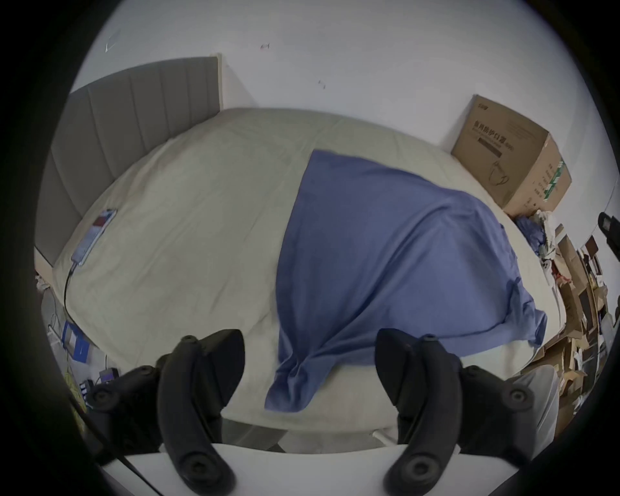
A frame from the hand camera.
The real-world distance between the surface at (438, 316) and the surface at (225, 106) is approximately 134 cm.
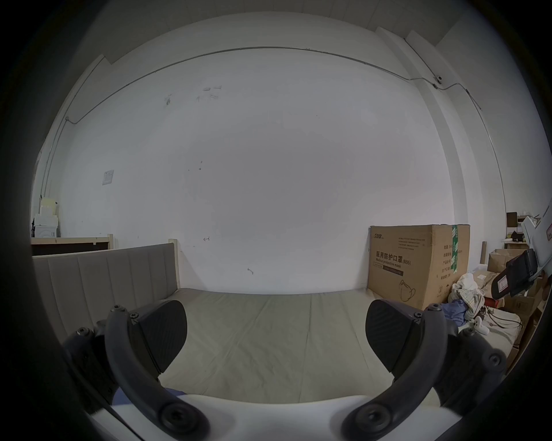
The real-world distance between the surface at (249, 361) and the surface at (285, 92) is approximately 187 cm.
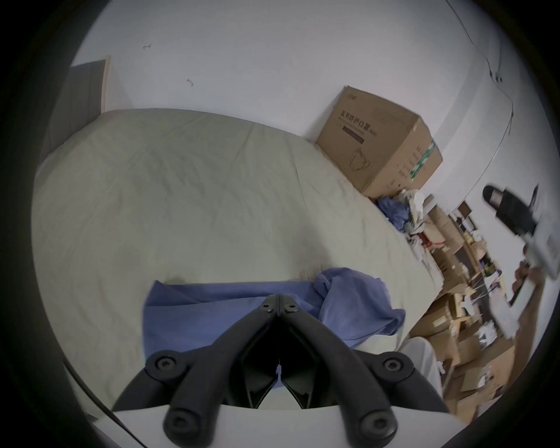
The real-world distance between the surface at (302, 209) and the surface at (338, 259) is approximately 16 cm.
